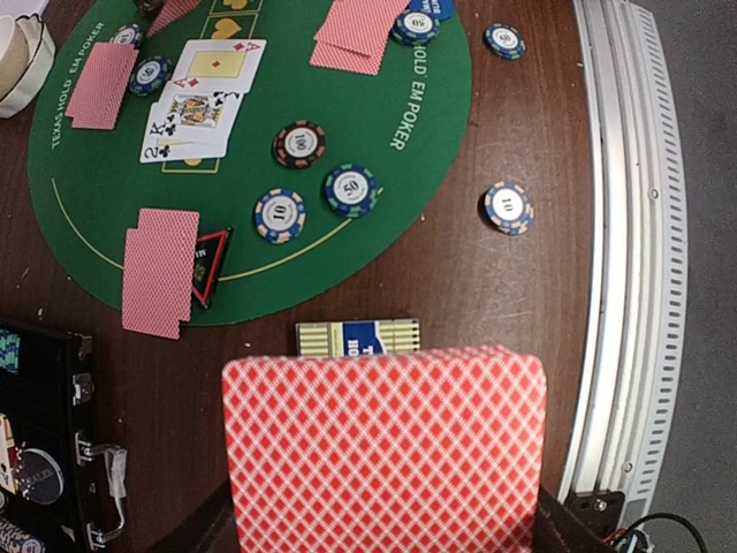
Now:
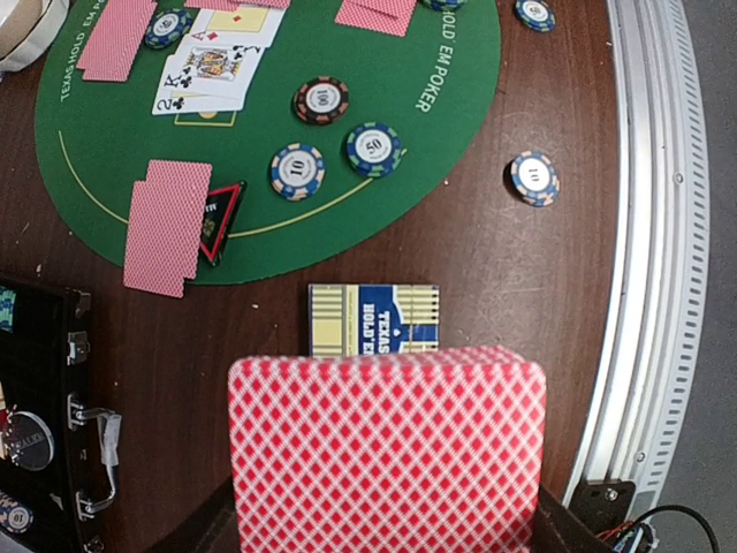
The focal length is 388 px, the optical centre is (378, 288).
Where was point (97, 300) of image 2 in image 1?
[98, 342]
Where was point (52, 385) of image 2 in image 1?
[59, 424]
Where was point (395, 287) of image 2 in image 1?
[377, 322]
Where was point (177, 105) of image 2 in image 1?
[164, 153]
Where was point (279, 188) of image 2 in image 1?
[263, 232]
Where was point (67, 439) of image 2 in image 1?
[76, 474]
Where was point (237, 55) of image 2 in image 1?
[218, 102]
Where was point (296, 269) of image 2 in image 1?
[284, 308]
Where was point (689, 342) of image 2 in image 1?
[671, 354]
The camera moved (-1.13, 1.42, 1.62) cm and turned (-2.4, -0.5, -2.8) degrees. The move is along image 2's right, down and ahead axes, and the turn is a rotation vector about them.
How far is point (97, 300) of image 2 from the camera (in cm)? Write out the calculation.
Match in image 1: (98, 342)
Lens distortion: too large to triangulate
Estimated depth ≈ 27.8 cm
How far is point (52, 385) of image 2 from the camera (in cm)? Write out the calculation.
Match in image 1: (59, 424)
Lens distortion: too large to triangulate
Estimated depth ≈ 23.2 cm
